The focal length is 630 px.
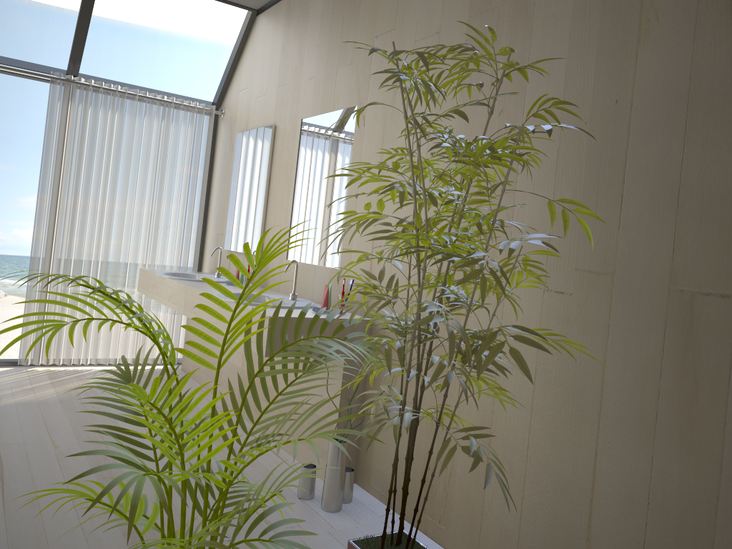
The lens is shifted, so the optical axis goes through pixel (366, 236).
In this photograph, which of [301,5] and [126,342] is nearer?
[301,5]

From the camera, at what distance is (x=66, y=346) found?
460 cm

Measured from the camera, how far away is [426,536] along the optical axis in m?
2.50

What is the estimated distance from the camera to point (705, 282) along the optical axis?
1.68 metres

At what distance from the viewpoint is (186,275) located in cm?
453

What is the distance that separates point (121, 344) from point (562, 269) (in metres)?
3.78

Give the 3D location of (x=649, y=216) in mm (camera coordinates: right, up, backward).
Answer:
(821, 57, -1832)

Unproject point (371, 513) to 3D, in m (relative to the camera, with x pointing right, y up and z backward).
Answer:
(0.02, -1.17, -2.66)

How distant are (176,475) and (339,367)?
1.72 m

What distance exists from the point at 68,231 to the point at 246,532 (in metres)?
3.76

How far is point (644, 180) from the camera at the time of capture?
186cm

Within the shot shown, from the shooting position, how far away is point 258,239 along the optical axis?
13.7ft

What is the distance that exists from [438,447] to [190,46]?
13899 millimetres

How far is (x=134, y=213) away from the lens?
4.82 m

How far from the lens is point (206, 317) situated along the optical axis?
338 centimetres

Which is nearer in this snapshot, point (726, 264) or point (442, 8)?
point (726, 264)

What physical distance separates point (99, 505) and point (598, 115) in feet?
7.65

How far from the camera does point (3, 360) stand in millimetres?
4478

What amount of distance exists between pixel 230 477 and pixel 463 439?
63cm

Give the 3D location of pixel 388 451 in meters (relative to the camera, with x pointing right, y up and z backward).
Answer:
(0.10, -0.95, -2.78)

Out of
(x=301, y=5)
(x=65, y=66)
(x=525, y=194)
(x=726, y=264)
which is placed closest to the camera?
(x=726, y=264)

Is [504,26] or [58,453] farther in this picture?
[58,453]

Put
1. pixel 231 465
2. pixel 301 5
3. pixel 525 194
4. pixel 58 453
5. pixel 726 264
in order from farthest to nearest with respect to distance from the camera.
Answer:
pixel 301 5 > pixel 58 453 > pixel 525 194 > pixel 726 264 > pixel 231 465
